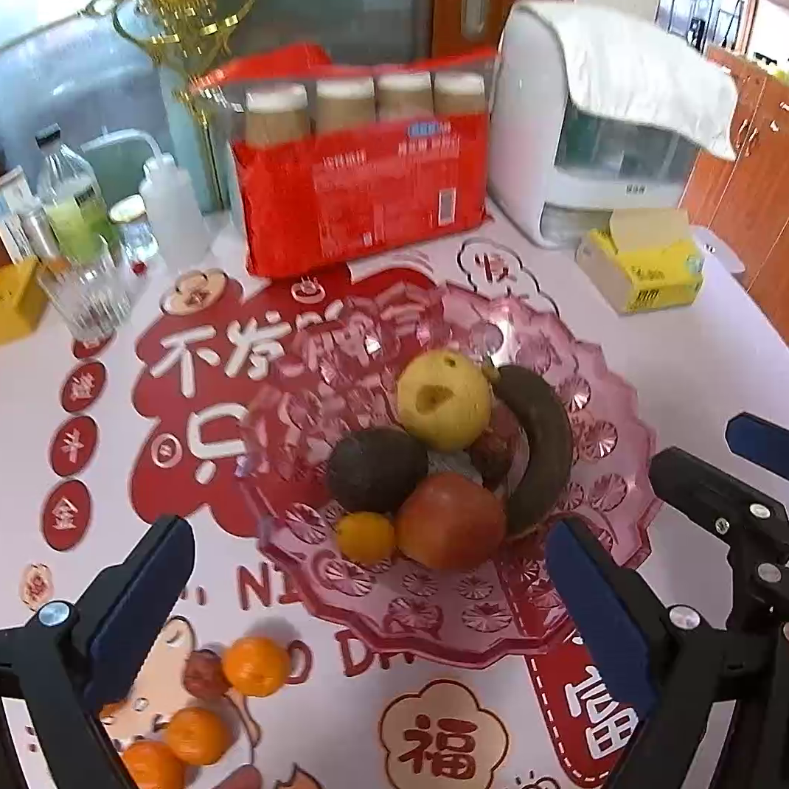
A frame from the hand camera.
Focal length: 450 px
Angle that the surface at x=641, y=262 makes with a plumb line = 74 deg
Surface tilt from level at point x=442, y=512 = 19 deg
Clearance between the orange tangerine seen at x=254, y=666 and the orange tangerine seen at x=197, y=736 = 2.3 centimeters
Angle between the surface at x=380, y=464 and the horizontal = 19 deg
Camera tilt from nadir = 36 deg
